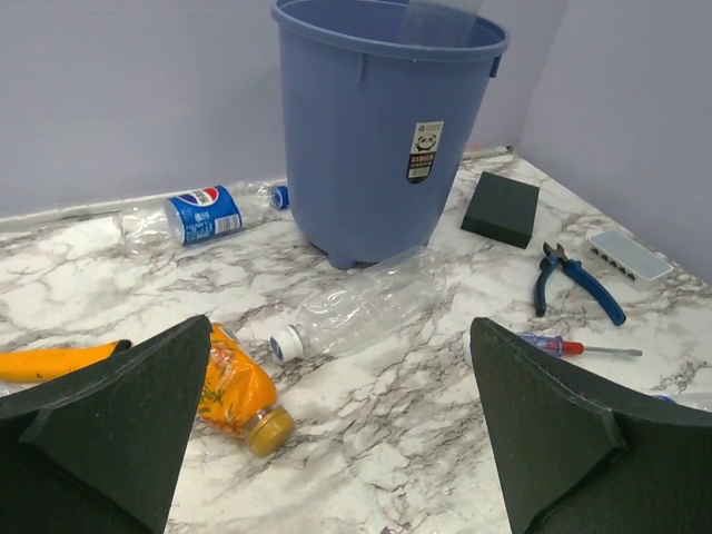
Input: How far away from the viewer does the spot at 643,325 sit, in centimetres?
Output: 54.4 centimetres.
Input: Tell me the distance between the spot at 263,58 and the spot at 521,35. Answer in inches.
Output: 18.2 inches.
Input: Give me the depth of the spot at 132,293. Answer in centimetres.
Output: 48.6 centimetres.
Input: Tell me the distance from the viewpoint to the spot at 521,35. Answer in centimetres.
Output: 75.5 centimetres.
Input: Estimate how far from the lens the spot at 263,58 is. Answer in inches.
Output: 23.3 inches.
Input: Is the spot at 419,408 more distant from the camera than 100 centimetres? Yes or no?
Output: No.
